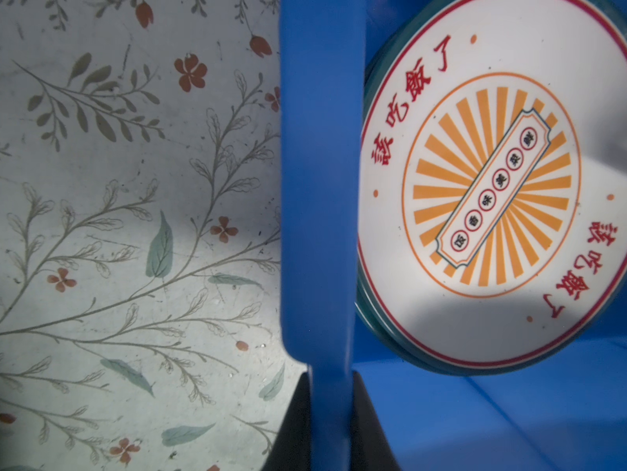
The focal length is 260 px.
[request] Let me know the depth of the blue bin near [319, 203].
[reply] 0.06 meters
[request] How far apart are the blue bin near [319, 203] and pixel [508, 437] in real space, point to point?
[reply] 0.15 meters
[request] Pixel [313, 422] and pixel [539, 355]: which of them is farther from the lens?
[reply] Pixel [539, 355]
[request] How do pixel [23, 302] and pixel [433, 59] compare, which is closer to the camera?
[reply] Pixel [433, 59]
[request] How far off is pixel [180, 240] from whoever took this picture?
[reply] 0.16 meters
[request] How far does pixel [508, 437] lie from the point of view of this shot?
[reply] 0.13 meters
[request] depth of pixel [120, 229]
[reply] 0.15 meters
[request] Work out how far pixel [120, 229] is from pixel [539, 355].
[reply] 0.26 meters
